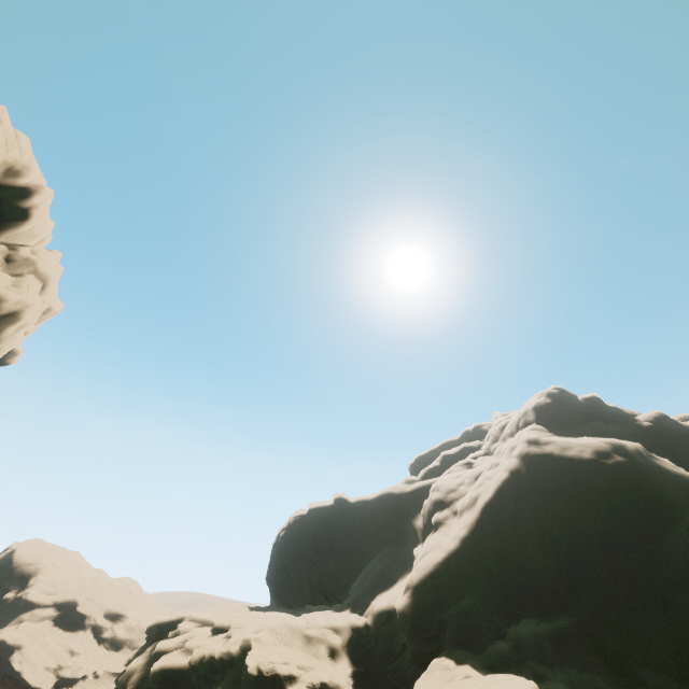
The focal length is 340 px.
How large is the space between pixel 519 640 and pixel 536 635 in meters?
1.15

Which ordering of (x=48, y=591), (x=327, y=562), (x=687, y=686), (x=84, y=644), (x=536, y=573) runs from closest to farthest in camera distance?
(x=687, y=686) → (x=536, y=573) → (x=327, y=562) → (x=84, y=644) → (x=48, y=591)

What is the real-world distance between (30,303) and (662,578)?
4640 centimetres

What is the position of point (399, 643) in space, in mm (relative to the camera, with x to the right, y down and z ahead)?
(3840, 20691, 23859)

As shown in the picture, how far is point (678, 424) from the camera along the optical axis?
1586 inches

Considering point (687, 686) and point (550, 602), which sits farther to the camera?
point (550, 602)

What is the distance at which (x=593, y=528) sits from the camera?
2358 cm

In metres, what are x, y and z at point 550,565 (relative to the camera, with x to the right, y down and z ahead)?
(14.29, 15.33, 23.88)

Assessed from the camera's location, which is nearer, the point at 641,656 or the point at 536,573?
the point at 641,656

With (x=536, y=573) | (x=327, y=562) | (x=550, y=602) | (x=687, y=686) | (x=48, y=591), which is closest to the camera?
(x=687, y=686)

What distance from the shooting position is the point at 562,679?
1706 cm

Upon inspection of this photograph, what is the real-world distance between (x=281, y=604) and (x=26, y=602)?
184 ft

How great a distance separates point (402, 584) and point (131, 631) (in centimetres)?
7430

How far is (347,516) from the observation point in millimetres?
44594

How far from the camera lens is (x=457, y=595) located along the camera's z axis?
77.4 ft

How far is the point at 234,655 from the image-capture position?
21.5 meters

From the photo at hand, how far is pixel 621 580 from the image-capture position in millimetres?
22078

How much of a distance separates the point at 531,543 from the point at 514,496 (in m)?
3.46

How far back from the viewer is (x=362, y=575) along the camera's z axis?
1357 inches

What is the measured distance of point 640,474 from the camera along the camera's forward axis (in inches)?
1004

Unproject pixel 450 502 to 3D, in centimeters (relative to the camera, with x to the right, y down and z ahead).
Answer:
(1034, 1538, 3359)

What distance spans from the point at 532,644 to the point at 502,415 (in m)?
48.9

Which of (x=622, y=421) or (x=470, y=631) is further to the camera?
(x=622, y=421)
